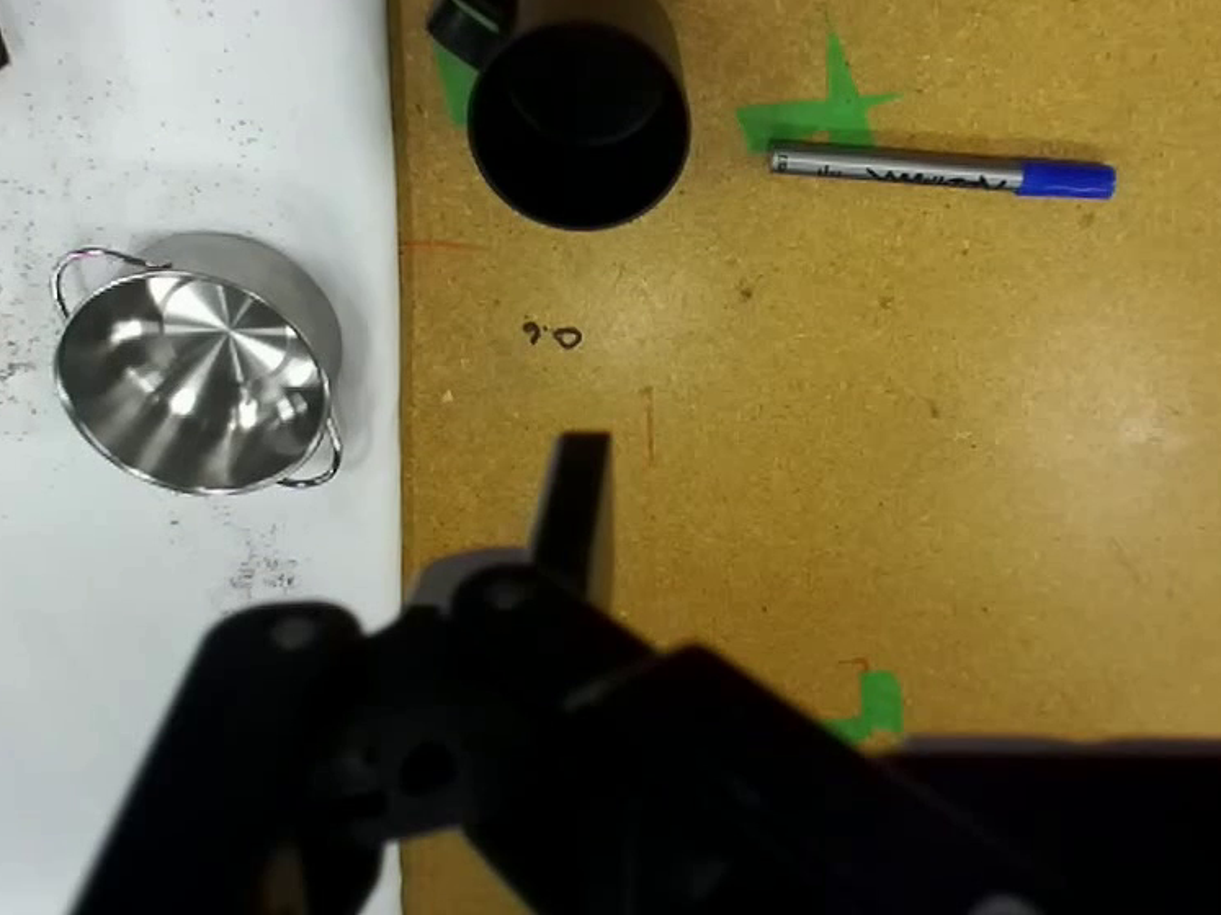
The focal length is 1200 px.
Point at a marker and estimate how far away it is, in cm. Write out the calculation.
Pixel: (1037, 177)
Edge pixels: (770, 159), (1114, 183)
Size in pixels = √((1114 − 770)² + (183 − 159)²) = 345 px
Real size ≈ 16.8 cm
Depth = focal length × real size ÷ size in pixels = 1200 × 16.8 ÷ 345 = 58.4 cm
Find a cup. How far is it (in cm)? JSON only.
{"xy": [579, 116], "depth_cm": 51.8}
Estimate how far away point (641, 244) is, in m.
0.598
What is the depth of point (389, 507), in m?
0.662
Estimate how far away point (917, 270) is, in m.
0.615
